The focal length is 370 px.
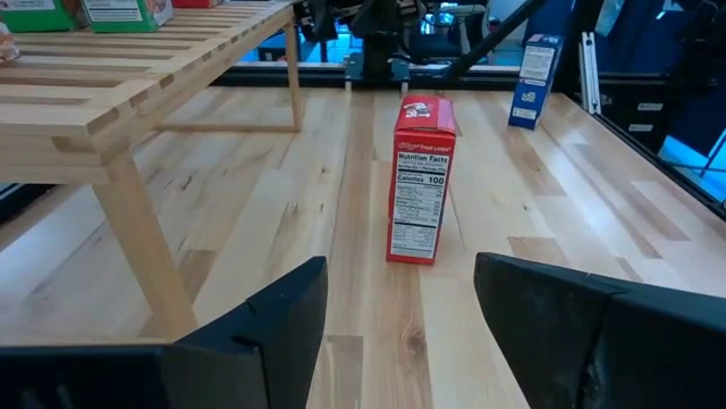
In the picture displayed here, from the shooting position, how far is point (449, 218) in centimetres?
40.2

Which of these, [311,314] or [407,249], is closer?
[311,314]

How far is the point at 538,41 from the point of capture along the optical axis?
527 millimetres

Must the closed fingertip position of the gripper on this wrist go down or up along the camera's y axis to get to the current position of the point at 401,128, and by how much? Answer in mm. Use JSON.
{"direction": "up", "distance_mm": 77}

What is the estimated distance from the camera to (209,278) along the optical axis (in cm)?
32.2

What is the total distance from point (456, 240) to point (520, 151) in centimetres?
24.3

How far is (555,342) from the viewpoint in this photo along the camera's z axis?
0.07 m

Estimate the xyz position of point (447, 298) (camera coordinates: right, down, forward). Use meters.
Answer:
(0.068, 0.075, 0.307)

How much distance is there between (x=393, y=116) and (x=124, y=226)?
53.0 centimetres

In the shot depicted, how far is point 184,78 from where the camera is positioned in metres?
0.21

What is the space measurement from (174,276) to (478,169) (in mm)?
393

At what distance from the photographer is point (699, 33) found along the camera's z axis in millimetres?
651

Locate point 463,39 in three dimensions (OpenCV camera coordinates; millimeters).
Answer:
(550, -959, 2073)

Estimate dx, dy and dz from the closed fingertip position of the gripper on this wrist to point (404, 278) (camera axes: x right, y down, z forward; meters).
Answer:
(0.023, 0.043, 0.216)

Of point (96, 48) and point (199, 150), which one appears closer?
point (96, 48)

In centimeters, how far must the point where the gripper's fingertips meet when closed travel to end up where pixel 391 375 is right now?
16.9

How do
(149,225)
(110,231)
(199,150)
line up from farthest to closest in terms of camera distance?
(199,150), (110,231), (149,225)

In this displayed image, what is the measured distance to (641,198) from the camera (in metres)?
0.43

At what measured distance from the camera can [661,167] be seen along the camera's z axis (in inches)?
19.69

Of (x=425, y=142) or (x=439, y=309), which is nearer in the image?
(x=425, y=142)

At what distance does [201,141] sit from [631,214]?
0.58m

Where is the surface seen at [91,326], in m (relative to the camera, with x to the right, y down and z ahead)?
(-0.211, 0.090, 0.278)

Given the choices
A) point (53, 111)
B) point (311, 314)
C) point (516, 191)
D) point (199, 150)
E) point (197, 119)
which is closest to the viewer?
point (311, 314)

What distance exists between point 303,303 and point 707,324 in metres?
0.07

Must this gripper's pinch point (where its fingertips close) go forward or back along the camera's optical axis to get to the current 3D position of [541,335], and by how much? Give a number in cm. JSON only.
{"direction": "back", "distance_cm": 3.6}

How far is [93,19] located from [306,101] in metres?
0.45

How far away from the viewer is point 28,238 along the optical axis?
36.7 cm
